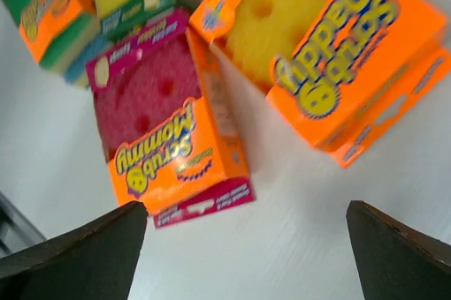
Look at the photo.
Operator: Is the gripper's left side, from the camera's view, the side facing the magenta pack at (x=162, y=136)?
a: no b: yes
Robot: b: yes
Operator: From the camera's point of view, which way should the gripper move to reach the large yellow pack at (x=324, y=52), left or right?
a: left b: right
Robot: b: right
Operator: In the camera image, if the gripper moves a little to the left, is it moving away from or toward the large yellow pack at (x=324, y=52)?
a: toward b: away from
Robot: b: away from
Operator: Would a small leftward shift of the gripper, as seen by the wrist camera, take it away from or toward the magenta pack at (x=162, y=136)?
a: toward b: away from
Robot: a: toward
